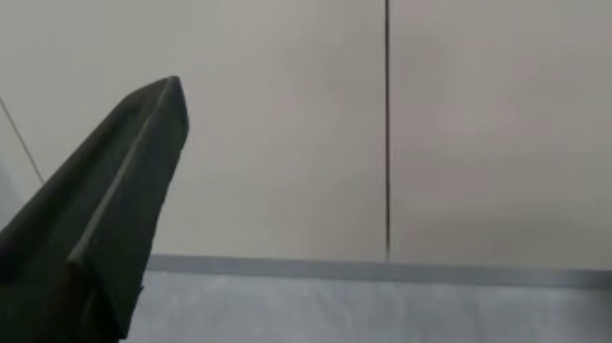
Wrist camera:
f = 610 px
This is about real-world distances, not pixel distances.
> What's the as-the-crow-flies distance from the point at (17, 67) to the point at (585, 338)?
My estimate is 29.0 inches.
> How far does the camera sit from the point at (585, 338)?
Depth: 30.6 inches.
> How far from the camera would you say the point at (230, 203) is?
I'd say 27.4 inches.
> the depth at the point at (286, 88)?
About 22.5 inches from the camera.
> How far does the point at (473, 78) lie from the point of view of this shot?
The point at (473, 78) sits about 21.0 inches away.
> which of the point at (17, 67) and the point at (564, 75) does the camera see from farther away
I think the point at (17, 67).
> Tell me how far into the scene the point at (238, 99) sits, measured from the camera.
Maybe 23.2 inches.
